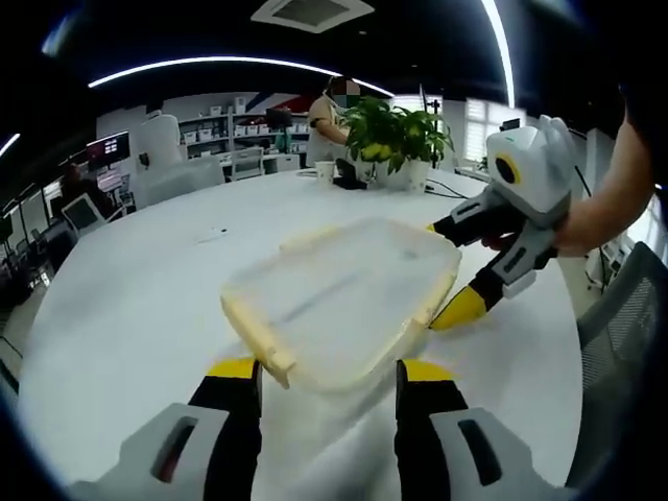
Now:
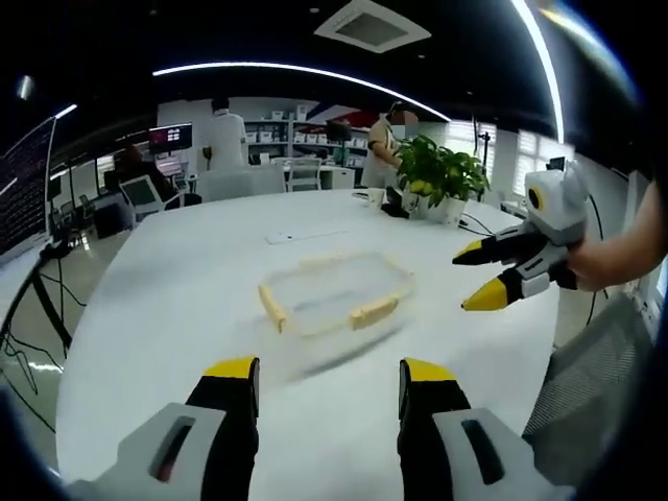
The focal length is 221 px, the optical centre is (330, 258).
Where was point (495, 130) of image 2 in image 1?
[441, 101]
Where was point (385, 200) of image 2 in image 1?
[336, 174]
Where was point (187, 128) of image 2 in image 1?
[123, 137]
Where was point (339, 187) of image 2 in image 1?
[284, 170]
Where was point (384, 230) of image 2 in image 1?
[341, 204]
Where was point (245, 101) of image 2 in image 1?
[182, 101]
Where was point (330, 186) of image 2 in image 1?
[275, 172]
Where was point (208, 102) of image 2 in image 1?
[144, 108]
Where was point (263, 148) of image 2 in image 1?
[203, 147]
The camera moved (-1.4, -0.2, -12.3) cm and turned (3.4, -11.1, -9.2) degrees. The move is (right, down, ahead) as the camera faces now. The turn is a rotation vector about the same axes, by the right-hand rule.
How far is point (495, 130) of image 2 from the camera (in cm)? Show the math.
Match in image 1: (441, 101)
Lens distortion: too large to triangulate
Depth by eye ≈ 392.7 cm
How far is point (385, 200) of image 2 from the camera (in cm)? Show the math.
Match in image 1: (336, 174)
Lens distortion: small
Corrected for the turn = (336, 174) rotated by (-3.4, 11.1, 9.2) degrees = (391, 192)
Disparity in y = 192 − 200 = -8 px, too small to triangulate
Depth by eye ≈ 99.2 cm
